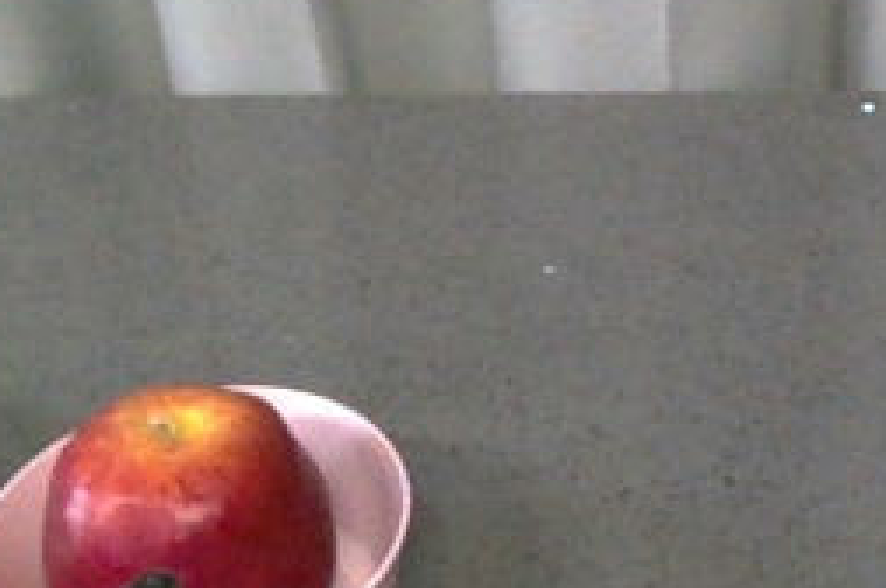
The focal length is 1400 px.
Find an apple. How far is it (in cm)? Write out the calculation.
Location: (187, 484)
Opposite edges: (43, 530), (330, 530)
Span in the image = 330 - 43 = 287 px
Actual span ≈ 7.5 cm
Depth = focal length * actual span / span in the image = 1400 * 7.5 / 287 = 36.6 cm
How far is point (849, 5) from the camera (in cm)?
71.9
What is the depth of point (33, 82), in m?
0.76
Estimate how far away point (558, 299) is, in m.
0.57
